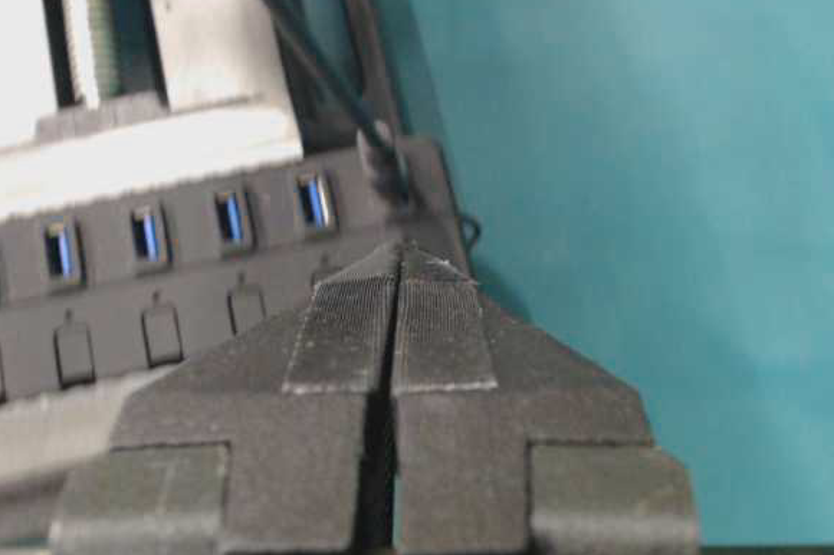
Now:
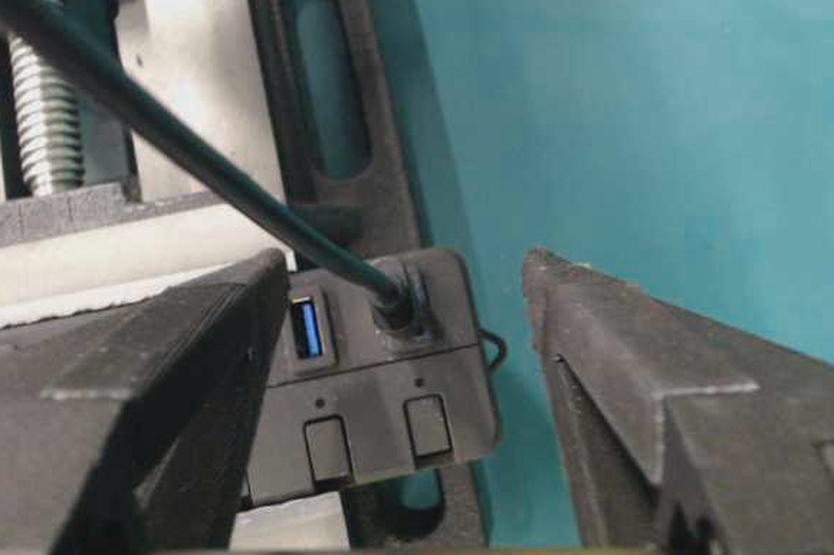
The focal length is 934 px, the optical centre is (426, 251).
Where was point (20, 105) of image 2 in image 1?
[70, 36]
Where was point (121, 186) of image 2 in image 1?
[156, 99]
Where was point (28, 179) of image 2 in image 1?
[78, 93]
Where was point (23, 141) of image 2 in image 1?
[74, 63]
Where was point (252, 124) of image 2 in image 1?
[263, 55]
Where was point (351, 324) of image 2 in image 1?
[349, 197]
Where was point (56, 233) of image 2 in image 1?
[106, 134]
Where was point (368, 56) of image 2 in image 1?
[361, 6]
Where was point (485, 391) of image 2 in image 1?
[460, 250]
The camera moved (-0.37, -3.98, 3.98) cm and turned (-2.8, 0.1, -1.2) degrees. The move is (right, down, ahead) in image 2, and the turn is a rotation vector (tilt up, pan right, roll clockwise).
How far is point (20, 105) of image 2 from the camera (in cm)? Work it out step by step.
In image 1: (70, 36)
Lens distortion: small
With the camera's turn undone = (70, 36) rotated by (2.8, -0.1, 1.2) degrees = (69, -20)
Shift in y = -20 - 105 = -125 px
Pixels from centre = -20 - 251 = -271 px
Depth = (focal length × move down - pixels from centre × move ahead) / shift = (934 × (-3.98) - (-271) × 3.98) / (-125) = (-3717.32 - (-1078.58)) / (-125) = -2638.74 / (-125) = 21.1 cm
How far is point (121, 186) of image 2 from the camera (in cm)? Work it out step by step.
In image 1: (156, 99)
Lens distortion: small
With the camera's turn undone = (156, 99) rotated by (2.8, -0.1, 1.2) degrees = (155, 46)
Shift in y = 46 - 186 = -140 px
Pixels from centre = 46 - 251 = -205 px
Depth = (focal length × move down - pixels from centre × move ahead) / shift = (934 × (-3.98) - (-205) × 3.98) / (-140) = (-3717.32 - (-815.9)) / (-140) = -2901.42 / (-140) = 20.7 cm
